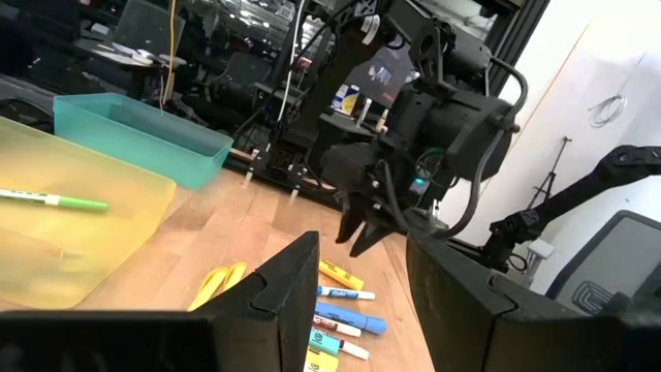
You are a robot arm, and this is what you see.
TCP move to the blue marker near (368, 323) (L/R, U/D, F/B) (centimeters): 3.1 right, 23.6 down, 22.7 forward
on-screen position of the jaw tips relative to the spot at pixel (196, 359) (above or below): above
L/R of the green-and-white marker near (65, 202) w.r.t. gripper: left
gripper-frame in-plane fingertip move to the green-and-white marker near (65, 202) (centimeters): 32.1 left, 8.9 down
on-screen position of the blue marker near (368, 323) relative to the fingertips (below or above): below
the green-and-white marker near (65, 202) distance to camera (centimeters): 38.2
